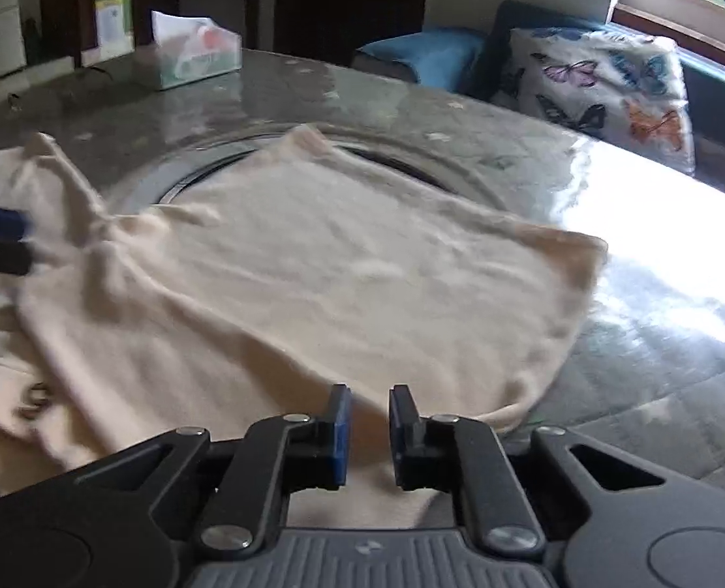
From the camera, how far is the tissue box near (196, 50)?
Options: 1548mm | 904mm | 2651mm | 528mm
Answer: 528mm
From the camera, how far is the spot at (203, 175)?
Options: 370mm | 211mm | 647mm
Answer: 370mm
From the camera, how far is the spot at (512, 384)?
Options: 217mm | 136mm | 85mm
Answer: 217mm
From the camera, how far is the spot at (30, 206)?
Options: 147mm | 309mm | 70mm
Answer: 309mm
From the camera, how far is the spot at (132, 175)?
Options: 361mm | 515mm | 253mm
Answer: 361mm
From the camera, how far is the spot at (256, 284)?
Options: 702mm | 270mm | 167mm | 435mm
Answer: 270mm
